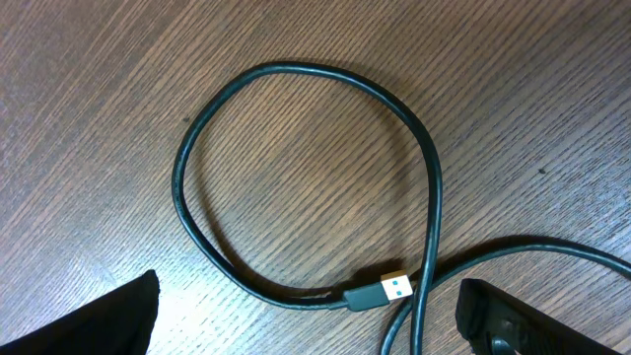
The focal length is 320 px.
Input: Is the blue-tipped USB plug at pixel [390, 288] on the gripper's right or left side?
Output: right
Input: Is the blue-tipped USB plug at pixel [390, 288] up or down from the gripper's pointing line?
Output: down
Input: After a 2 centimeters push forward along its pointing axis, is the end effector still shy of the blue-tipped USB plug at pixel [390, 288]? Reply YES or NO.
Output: YES
